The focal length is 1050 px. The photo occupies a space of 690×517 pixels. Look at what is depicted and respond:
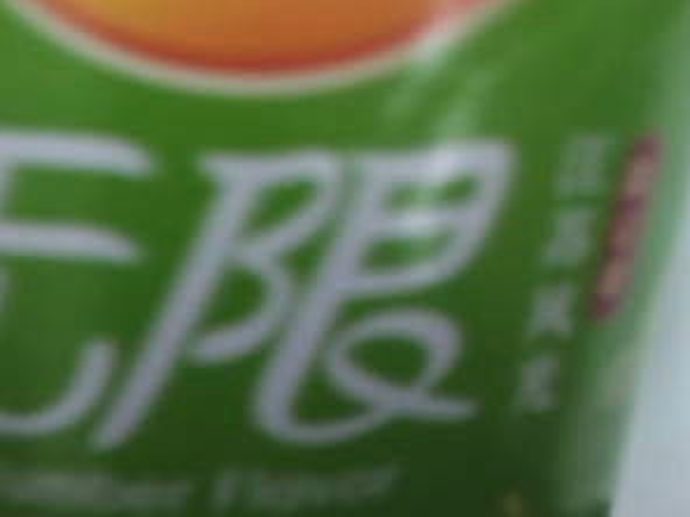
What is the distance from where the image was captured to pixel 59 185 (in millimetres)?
91

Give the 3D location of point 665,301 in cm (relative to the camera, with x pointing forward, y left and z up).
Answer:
(12.2, -3.7, -0.5)

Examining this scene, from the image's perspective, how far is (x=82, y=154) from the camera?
0.299 ft

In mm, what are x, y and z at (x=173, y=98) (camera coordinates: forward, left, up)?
(92, 15, 14)

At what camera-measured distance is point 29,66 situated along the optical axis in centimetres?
9.2

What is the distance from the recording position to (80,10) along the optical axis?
9.1 cm

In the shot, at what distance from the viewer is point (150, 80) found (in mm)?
92

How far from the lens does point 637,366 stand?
125 millimetres

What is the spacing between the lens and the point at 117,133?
91mm

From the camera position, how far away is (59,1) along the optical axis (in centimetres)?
9.1

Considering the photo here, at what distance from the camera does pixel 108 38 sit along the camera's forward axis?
9.1 centimetres
